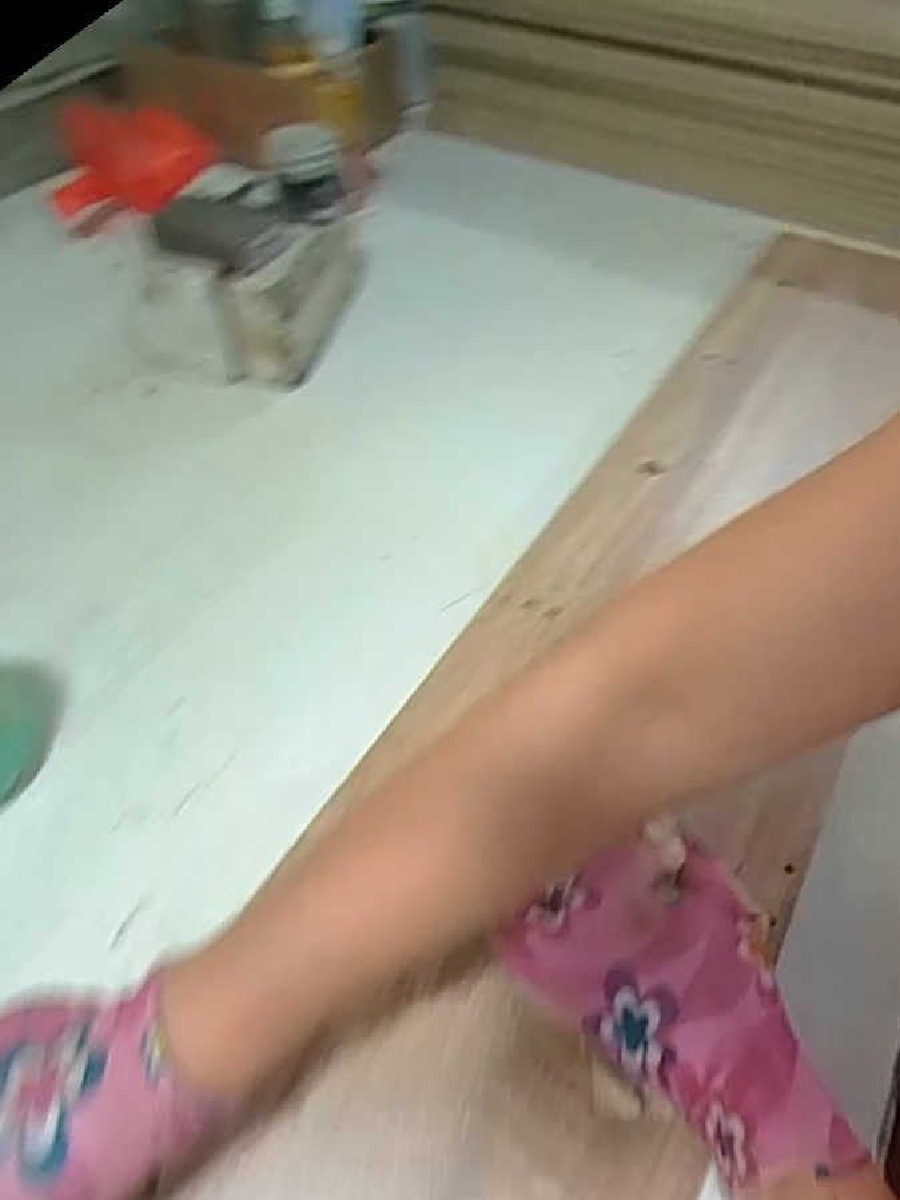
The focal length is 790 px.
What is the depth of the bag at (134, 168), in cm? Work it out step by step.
Endpoints: (69, 153), (217, 153)
Real span: about 18.1 cm
Span in pixels = 217 - 69 = 148 px
Distance from the camera = focal length * real span / span in pixels = 790 * 18.1 / 148 = 96.6 cm
